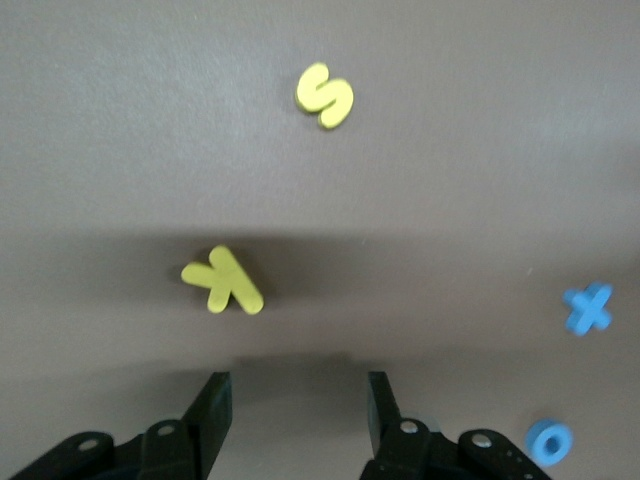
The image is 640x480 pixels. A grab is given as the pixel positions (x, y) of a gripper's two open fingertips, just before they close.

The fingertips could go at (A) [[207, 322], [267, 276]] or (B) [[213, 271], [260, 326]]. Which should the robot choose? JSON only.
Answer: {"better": "A", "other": "finger_hits_object"}

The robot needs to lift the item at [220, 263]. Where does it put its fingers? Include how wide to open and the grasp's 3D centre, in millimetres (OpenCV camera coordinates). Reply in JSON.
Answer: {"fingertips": [[226, 350], [228, 199]], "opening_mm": 69, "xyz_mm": [-42, 15, 172]}

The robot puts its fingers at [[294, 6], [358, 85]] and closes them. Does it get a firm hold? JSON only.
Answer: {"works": false, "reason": "slips"}

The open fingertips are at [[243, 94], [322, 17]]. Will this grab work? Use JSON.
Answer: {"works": false, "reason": "misses"}

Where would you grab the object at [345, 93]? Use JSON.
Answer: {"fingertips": [[284, 56], [359, 138]]}

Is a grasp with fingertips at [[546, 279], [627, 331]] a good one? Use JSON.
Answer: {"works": false, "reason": "slips"}

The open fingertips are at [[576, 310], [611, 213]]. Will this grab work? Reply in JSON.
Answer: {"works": false, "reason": "finger_hits_object"}

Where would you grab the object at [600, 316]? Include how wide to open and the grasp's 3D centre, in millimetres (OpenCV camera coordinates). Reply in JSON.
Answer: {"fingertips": [[585, 363], [590, 247]], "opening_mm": 68, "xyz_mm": [149, 35, 216]}

